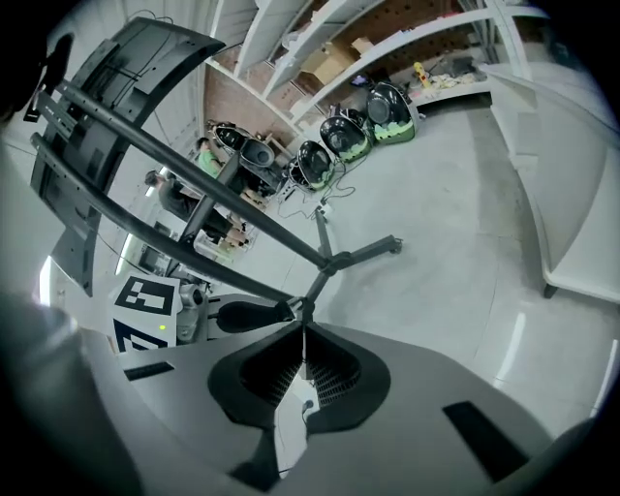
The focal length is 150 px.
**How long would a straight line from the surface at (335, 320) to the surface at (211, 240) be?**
Looks like 367.3 centimeters.

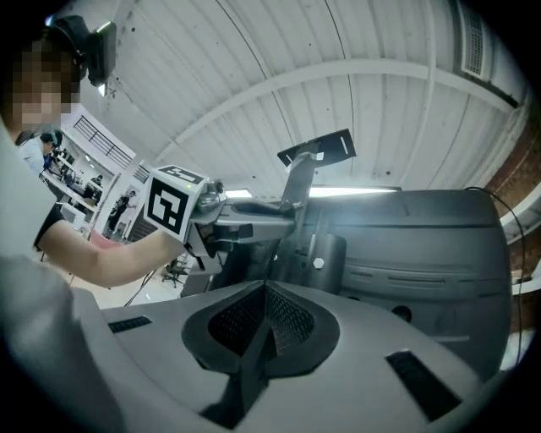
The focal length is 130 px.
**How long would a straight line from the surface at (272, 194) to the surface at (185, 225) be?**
Looks like 272.5 centimeters.

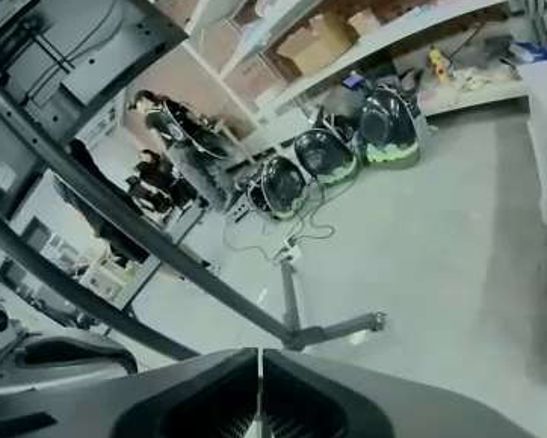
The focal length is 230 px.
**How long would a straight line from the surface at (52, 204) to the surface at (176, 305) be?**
Looks like 451.7 centimeters.

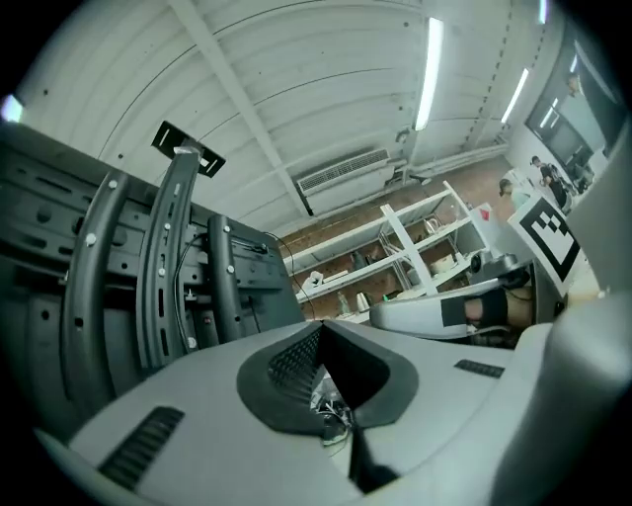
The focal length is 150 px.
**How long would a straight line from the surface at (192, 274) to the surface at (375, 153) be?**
Looks like 217.6 centimeters.

